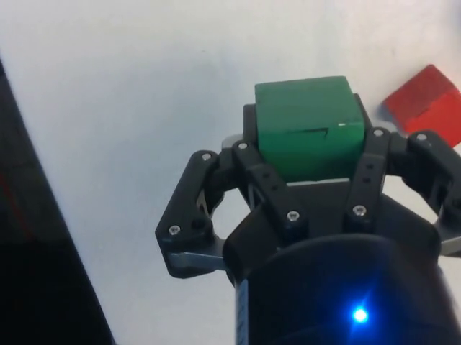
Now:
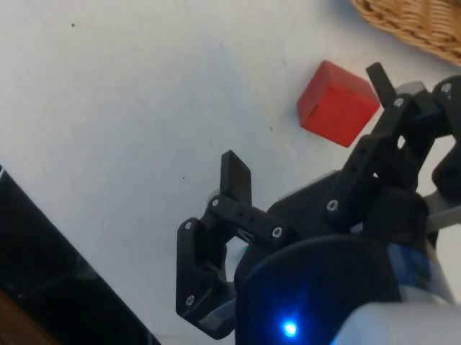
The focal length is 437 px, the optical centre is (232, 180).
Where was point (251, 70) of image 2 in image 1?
[357, 50]
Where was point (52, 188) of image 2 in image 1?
[65, 123]
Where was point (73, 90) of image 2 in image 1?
[146, 11]
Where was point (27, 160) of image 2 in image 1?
[48, 80]
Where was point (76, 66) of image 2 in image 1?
out of view
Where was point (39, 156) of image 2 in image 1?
[66, 79]
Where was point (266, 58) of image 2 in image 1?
[377, 42]
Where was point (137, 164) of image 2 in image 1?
[182, 122]
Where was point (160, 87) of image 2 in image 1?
[251, 39]
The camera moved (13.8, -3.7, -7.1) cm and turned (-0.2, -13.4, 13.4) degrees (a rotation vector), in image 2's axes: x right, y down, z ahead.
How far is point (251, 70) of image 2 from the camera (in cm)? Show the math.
In image 1: (357, 50)
Lens distortion: small
With the camera's turn undone = (357, 50) rotated by (0.2, 13.4, -13.4) degrees = (438, -4)
Shift in x = 438 - 251 = 187 px
Pixels from centre = 438 - 232 = 206 px
Depth = (focal length * move right - pixels from centre * move ahead) / shift = (437 * 13.8 - 206 * (-7.1)) / 187 = (6030.6 - (-1462.6)) / 187 = 7493.2 / 187 = 40.1 cm
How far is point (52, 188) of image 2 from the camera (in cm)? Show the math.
In image 1: (65, 123)
Lens distortion: small
With the camera's turn undone = (65, 123) rotated by (0.2, 13.4, -13.4) degrees = (165, 151)
Shift in x = 165 - 52 = 113 px
Pixels from centre = 165 - 232 = -67 px
Depth = (focal length * move right - pixels from centre * move ahead) / shift = (437 * 13.8 - (-67) * (-7.1)) / 113 = (6030.6 - 475.7) / 113 = 5554.9 / 113 = 49.2 cm
